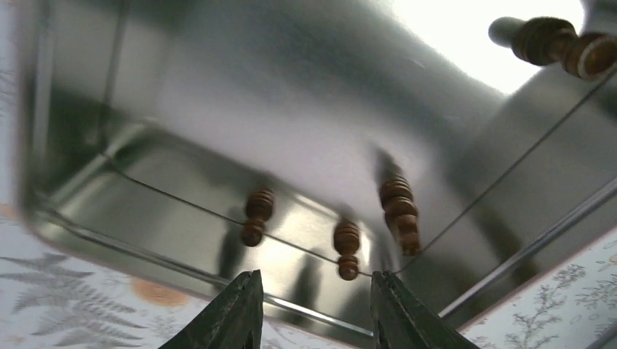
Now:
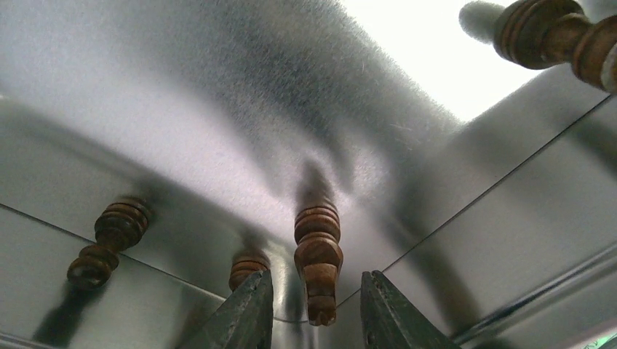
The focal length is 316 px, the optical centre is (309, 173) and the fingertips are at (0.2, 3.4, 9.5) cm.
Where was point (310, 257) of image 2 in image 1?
[396, 212]
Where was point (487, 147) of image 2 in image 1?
[519, 122]
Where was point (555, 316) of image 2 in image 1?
[570, 236]
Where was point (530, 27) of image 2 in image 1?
[534, 41]
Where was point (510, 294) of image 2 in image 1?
[540, 228]
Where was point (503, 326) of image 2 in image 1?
[536, 250]
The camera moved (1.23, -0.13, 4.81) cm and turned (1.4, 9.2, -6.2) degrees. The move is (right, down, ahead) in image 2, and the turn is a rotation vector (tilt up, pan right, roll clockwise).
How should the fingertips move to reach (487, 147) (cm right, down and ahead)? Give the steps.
Same point in image 1: (519, 122)
Lens distortion: small
With the camera's turn undone = (519, 122) rotated by (-1.4, -9.2, 6.2) degrees = (455, 152)
Disparity in x = 455 - 487 = -32 px
Pixels from centre = 455 - 309 = 146 px
Depth = (focal length * move right - pixels from centre * move ahead) / disparity = (316 * 1.23 - 146 * 4.81) / (-32) = (388.68 - 702.26) / (-32) = -313.58 / (-32) = 9.8 cm
Right of the camera = (x - centre x) * depth / focal length = (487 - 309) * 9.8 / 316 = 5.5 cm
Down from the camera = (y - centre y) * depth / focal length = (147 - 173) * 9.8 / 316 = -0.8 cm
From the fingertips = (right, down, depth) - fingertips = (5.5, -0.8, 9.8) - (0.2, 3.4, 9.5) = (5.3, -4.2, 0.3) cm
Is that point where the fingertips would close? no
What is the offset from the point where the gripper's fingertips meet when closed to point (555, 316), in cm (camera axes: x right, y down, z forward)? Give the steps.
Same point in image 1: (570, 236)
Lens distortion: small
With the camera's turn undone = (570, 236) rotated by (-1.4, -9.2, 6.2) degrees = (488, 260)
Disparity in x = 488 - 555 = -67 px
Pixels from centre = 488 - 309 = 179 px
Depth = (focal length * move right - pixels from centre * move ahead) / disparity = (316 * 1.23 - 179 * 4.81) / (-67) = (388.68 - 860.99) / (-67) = -472.31 / (-67) = 7.0 cm
Right of the camera = (x - centre x) * depth / focal length = (555 - 309) * 7.0 / 316 = 5.4 cm
Down from the camera = (y - centre y) * depth / focal length = (316 - 173) * 7.0 / 316 = 3.2 cm
From the fingertips = (right, down, depth) - fingertips = (5.4, 3.2, 7.0) - (0.2, 3.4, 9.5) = (5.2, -0.2, -2.5) cm
Is that point where the fingertips would close? no
